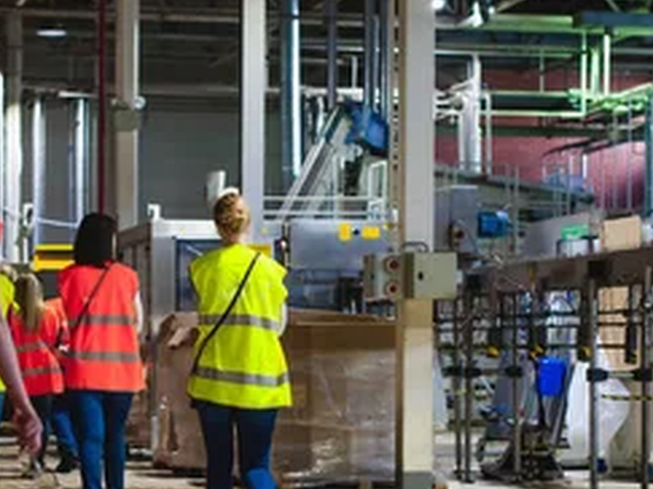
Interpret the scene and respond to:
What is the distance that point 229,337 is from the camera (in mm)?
8479

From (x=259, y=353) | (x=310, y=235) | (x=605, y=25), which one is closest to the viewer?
(x=259, y=353)

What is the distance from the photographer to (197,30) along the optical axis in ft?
101

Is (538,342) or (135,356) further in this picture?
(538,342)

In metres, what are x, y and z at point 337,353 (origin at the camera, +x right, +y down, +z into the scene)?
(0.08, 0.76, 12.99)

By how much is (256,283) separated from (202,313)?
0.97 feet

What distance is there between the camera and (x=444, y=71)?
109 feet

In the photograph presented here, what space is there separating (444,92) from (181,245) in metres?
13.5

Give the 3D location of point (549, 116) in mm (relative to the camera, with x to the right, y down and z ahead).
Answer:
(3914, -2235, 33079)

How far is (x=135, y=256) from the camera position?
60.8ft

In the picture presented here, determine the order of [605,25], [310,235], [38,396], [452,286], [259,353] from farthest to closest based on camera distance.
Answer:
[605,25] → [310,235] → [38,396] → [452,286] → [259,353]

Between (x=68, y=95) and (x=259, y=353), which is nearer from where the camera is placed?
(x=259, y=353)

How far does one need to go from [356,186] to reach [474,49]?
27.4 feet

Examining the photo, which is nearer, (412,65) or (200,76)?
(412,65)

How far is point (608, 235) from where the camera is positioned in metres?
19.6

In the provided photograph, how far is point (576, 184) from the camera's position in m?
32.3

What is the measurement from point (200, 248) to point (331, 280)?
1.48 metres

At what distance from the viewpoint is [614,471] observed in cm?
1634

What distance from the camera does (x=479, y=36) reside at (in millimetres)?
29941

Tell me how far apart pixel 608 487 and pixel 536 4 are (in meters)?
16.4

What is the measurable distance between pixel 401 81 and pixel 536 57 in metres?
19.8

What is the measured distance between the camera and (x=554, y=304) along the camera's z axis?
22123 mm

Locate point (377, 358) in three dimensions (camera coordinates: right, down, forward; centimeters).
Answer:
(36, 80, 1301)
